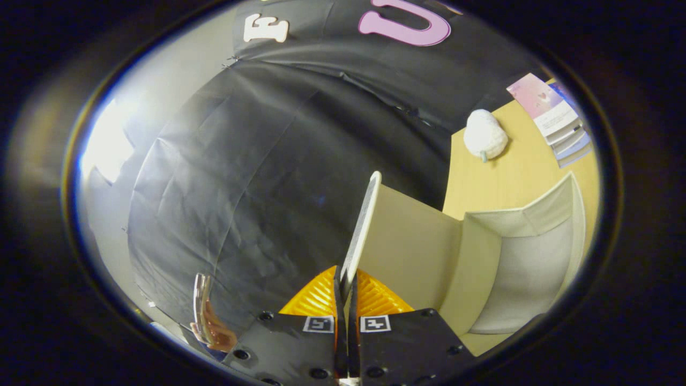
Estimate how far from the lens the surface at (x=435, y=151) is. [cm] The surface at (x=435, y=151) sits about 69 cm away.
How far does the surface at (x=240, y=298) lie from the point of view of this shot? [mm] Roughly 484 mm.
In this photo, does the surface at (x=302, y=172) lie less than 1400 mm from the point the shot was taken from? Yes
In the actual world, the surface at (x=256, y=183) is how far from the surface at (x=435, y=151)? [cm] It's about 75 cm.
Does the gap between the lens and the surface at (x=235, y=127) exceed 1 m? No
